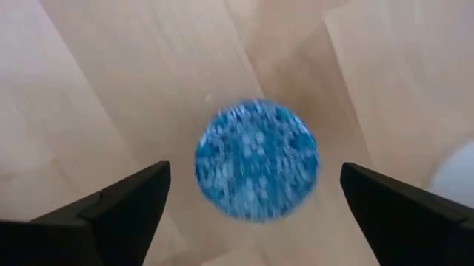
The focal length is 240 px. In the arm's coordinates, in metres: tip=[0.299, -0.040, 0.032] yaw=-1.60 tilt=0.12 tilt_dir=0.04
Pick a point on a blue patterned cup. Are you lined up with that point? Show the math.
Blue patterned cup: at (257, 159)
Where the gripper would land: (258, 167)
Gap right in the picture ≈ -0.001 m
Gap up in the picture ≈ 0.005 m
Picture right, in the arm's axes = (cos(yaw), sin(yaw)) = (cos(-1.60), sin(-1.60)) = (-0.029, -1.000)
Picture up, in the arm's axes = (-sin(yaw), cos(yaw)) = (1.000, -0.029)
Move = gap right * picture right + gap up * picture up = -0.001 * (-0.029, -1.000) + 0.005 * (1.000, -0.029) = (0.005, 0.001) m
New position = tip + move = (0.299, -0.040) + (0.005, 0.001) = (0.304, -0.039) m
Length of the move = sqrt(0.005^2 + 0.001^2) = 0.005 m
Lined up (within 0.02 m)? 0.005 < 0.02, so yes
